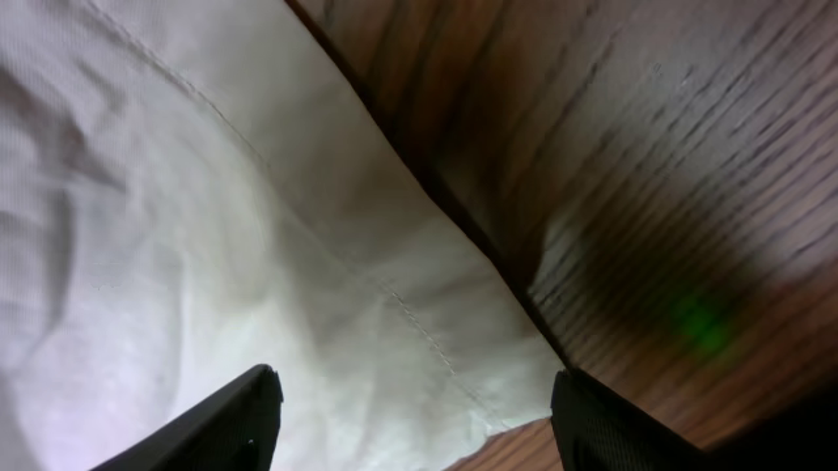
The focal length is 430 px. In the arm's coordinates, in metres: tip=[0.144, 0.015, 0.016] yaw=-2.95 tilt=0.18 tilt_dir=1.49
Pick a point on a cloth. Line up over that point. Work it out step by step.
Cloth: at (228, 237)
Spot straight below the gripper: (420, 296)
Error right in the picture ≈ -0.052 m
Error up in the picture ≈ 0.017 m
Picture right, in the arm's axes = (cos(yaw), sin(yaw)) = (cos(-2.95), sin(-2.95)) = (-0.982, -0.190)
Picture up, in the arm's axes = (-sin(yaw), cos(yaw)) = (0.190, -0.982)
Move = error right × picture right + error up × picture up = -0.052 × (-0.982, -0.190) + 0.017 × (0.190, -0.982) = (0.054, -0.007) m
Target = tip + move = (0.144, 0.015) + (0.054, -0.007) = (0.198, 0.008) m
Length of the move = √(0.054² + (-0.007)²) = 0.054 m
Lined up before moving (within 0.02 m)? 0.054 ≥ 0.02, so no
